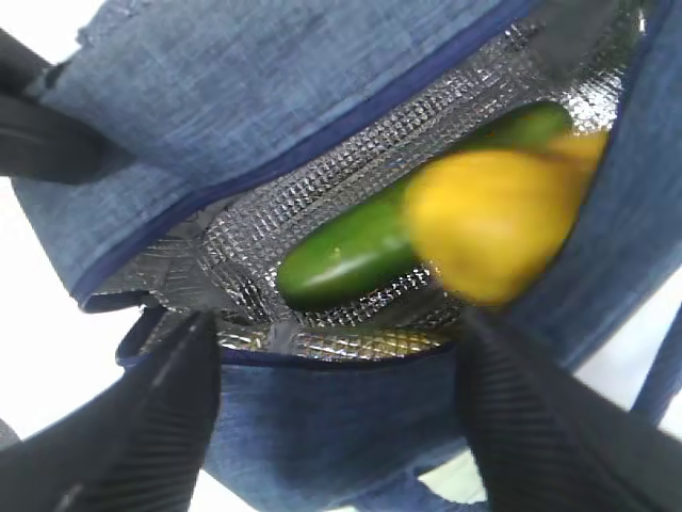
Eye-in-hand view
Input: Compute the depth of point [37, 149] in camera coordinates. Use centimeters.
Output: Its depth is about 12.8cm.
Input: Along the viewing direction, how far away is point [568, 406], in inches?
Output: 3.1in.
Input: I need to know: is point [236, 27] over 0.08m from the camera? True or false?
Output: true
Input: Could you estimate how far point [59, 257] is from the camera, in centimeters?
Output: That's 15.8cm.
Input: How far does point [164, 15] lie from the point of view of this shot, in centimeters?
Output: Around 11.2cm.
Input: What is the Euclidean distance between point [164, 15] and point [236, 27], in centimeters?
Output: Just about 1.5cm.
